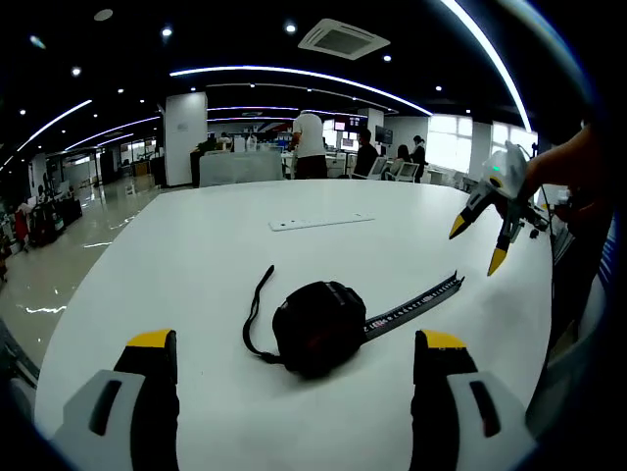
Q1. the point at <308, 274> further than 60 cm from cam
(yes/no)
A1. no

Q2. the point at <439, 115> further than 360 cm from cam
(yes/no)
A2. yes

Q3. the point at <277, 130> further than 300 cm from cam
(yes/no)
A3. yes

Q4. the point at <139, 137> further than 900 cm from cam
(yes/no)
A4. no

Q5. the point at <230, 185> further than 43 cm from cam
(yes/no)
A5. yes

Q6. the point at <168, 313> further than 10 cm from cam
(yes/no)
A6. yes

